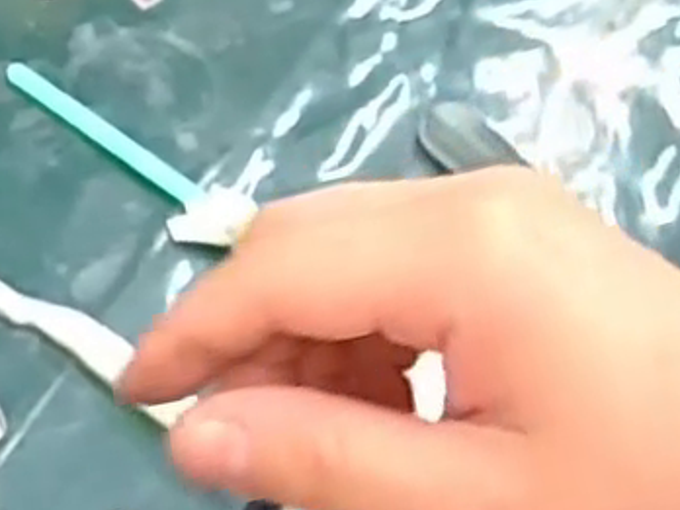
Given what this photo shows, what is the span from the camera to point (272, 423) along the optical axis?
0.20 metres

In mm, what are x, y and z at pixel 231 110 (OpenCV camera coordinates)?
(-36, -48, 402)

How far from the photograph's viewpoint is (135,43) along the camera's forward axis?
40.9 centimetres

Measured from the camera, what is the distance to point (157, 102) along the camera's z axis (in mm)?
400

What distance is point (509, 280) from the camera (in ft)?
0.63

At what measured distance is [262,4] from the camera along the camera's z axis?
42.7 cm

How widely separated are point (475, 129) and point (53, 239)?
0.14 meters

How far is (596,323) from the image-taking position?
0.630 feet

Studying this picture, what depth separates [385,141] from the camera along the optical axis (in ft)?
1.33

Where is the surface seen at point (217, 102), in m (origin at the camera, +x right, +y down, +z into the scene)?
(-0.040, -0.050, 0.404)

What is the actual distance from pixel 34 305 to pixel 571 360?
0.663 ft

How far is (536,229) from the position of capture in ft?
0.65

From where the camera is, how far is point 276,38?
42.0cm

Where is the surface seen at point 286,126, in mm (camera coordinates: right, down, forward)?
(-18, -42, 402)
